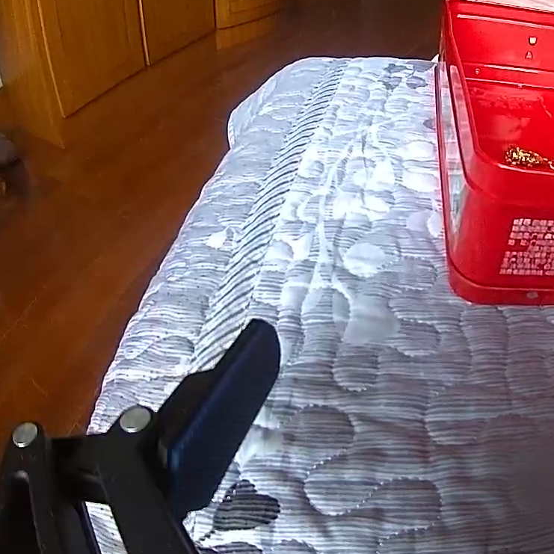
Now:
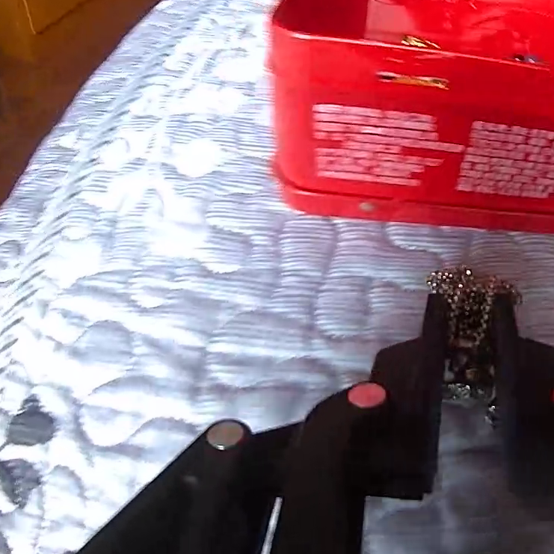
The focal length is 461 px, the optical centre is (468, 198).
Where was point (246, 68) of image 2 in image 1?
[378, 177]
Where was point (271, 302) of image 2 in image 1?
[469, 376]
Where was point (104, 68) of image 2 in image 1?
[227, 170]
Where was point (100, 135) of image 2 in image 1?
[253, 238]
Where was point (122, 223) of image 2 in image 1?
[308, 320]
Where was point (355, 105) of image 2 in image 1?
[542, 219]
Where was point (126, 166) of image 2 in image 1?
[296, 268]
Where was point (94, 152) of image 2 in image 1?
[253, 254]
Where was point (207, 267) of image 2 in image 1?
[404, 353]
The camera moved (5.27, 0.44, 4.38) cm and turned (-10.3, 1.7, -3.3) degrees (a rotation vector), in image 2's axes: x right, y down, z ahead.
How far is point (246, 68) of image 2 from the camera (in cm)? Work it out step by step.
Match in image 1: (378, 177)
Lens distortion: too large to triangulate
Depth by eye ~ 19.6 cm
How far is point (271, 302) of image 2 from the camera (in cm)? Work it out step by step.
Match in image 1: (469, 376)
Lens distortion: too large to triangulate
Depth by eye ~ 12.9 cm
